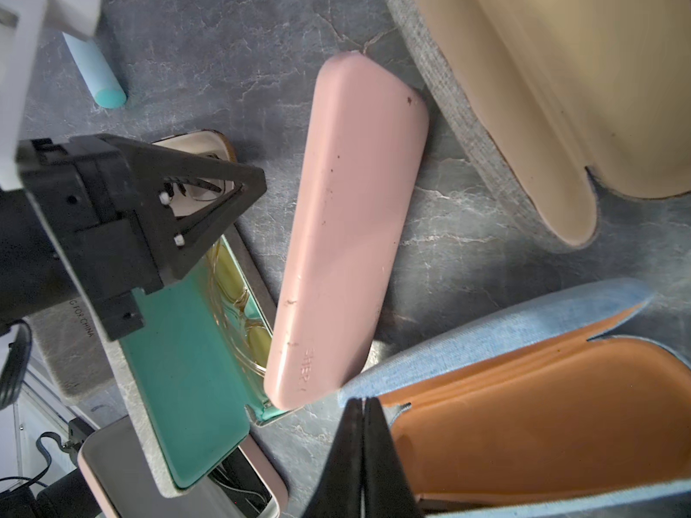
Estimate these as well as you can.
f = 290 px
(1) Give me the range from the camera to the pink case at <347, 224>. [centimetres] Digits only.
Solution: 14.4
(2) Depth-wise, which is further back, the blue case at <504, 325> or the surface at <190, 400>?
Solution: surface at <190, 400>
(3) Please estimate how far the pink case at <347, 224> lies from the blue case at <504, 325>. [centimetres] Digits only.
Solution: 8.3
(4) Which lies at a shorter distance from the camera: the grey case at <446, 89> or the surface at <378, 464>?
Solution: surface at <378, 464>
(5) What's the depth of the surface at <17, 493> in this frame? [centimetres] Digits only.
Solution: 35.0
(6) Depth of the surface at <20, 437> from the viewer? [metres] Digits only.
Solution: 0.564
